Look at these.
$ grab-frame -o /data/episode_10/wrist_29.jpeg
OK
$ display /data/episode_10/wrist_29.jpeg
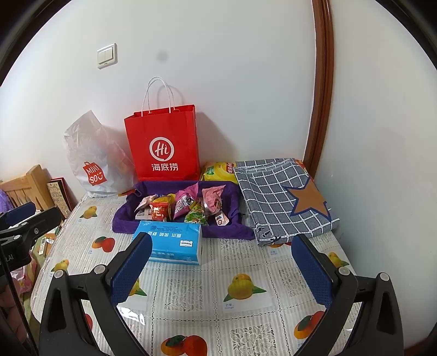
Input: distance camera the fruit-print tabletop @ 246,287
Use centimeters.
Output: 29.8 cm
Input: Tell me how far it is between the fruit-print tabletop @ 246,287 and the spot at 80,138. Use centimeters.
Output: 60.7 cm
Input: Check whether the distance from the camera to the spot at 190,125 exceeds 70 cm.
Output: no
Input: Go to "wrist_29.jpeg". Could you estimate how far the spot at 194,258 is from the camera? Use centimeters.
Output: 32.2 cm
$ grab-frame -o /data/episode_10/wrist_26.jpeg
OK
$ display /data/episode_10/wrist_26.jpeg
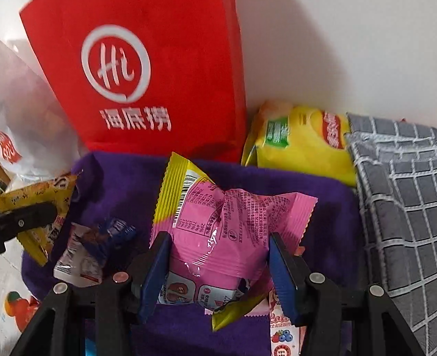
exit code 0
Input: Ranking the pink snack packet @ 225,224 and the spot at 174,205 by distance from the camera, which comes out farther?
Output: the spot at 174,205
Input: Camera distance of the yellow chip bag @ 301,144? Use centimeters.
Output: 22.5 cm
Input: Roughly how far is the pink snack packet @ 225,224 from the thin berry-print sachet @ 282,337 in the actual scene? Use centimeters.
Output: 10.6 cm
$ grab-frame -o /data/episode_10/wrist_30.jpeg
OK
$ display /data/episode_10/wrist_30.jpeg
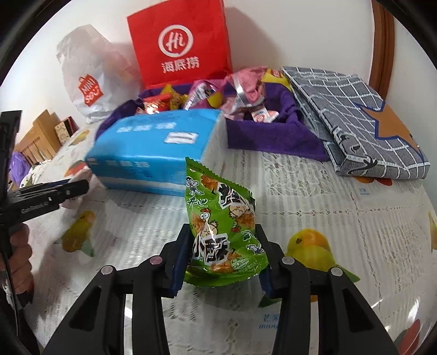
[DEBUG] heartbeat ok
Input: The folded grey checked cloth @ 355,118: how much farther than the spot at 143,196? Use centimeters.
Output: 4.2 cm
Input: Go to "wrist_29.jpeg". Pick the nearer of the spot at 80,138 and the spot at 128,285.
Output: the spot at 128,285
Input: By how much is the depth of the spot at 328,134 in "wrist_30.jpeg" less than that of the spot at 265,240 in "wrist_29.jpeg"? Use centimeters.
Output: 17.6 cm
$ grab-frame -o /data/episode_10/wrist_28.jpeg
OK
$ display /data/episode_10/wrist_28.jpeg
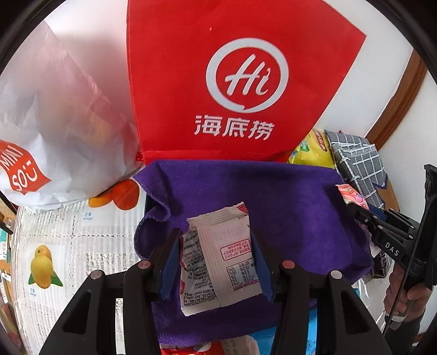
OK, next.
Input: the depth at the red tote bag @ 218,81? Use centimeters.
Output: 14.1 cm
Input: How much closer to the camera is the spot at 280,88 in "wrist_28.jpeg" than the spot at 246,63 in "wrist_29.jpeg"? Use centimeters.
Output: 30.4 cm
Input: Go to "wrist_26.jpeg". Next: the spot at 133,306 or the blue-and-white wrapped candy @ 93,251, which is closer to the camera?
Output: the spot at 133,306
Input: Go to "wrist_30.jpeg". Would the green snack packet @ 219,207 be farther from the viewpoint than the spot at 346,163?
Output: no
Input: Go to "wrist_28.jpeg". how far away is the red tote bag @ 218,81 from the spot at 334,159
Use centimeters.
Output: 29.8 cm
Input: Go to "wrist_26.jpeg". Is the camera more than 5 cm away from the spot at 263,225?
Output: yes
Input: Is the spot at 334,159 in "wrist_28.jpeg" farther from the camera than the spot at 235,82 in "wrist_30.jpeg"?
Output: yes
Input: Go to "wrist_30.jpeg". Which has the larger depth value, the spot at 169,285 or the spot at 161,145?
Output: the spot at 161,145
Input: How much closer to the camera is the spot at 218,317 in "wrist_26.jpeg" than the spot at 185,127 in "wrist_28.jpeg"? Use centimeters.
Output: 7.5 cm
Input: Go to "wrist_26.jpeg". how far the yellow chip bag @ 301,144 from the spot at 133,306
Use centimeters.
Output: 22.1 cm
